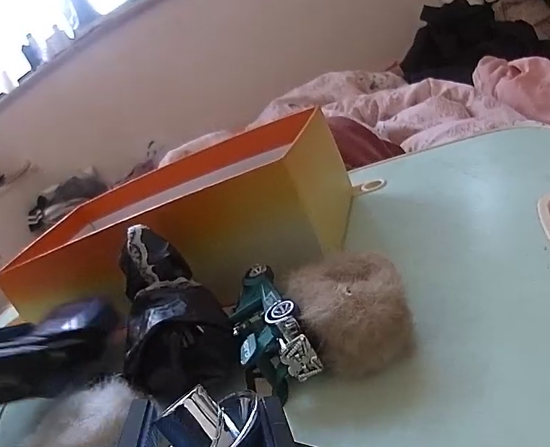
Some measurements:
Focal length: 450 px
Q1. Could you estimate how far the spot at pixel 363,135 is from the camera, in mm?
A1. 428 mm.

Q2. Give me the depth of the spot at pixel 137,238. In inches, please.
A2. 7.4 in.

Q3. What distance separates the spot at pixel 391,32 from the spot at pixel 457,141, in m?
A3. 1.065 m.

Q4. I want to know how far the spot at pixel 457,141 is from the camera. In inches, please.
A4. 13.2 in.

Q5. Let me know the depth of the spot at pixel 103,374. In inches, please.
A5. 6.8 in.

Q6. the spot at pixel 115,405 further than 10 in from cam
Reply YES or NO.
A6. NO.

